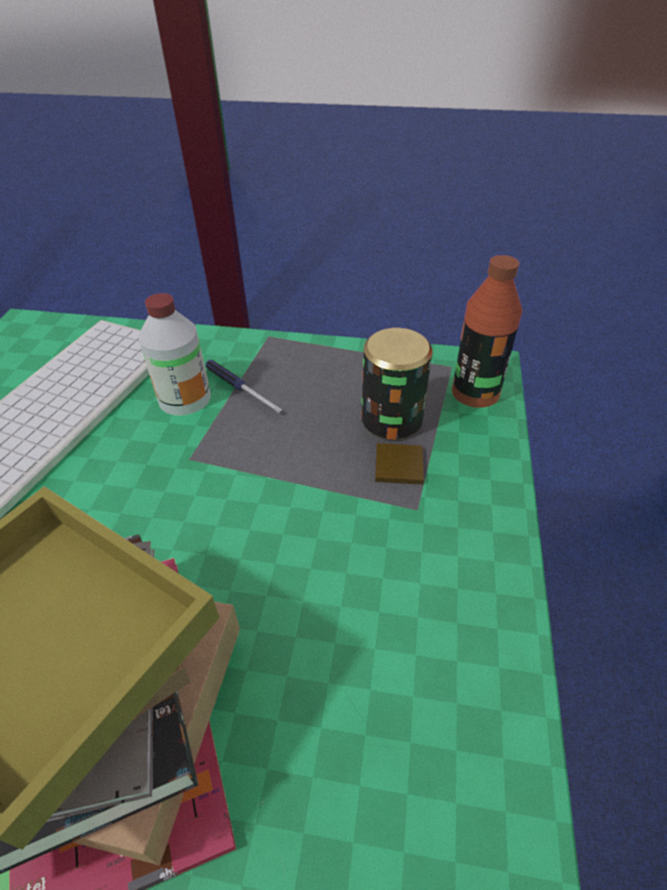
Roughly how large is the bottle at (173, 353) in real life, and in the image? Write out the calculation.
Real span ≈ 14.7 cm
Edges: (155, 294), (191, 413)
Span in pixels = √((191 - 155)² + (413 - 294)²) = 124 px
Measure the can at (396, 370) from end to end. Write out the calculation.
Real span ≈ 12.5 cm
Edges: (394, 439), (398, 329)
Span in pixels = √((398 - 394)² + (439 - 329)²) = 110 px
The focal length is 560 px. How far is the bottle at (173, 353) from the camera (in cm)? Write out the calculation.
Depth = focal length × real span / span in pixels = 560 × 14.7 / 124 = 66.4 cm
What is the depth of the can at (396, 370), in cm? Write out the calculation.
Depth = focal length × real span / span in pixels = 560 × 12.5 / 110 = 63.6 cm
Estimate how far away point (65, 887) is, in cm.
36.3
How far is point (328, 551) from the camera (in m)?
0.553
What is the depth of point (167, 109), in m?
4.357
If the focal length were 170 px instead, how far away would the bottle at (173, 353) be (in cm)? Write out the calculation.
Depth = focal length × real span / span in pixels = 170 × 14.7 / 124 = 20.2 cm
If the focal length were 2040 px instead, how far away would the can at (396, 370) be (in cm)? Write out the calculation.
Depth = focal length × real span / span in pixels = 2040 × 12.5 / 110 = 231.8 cm
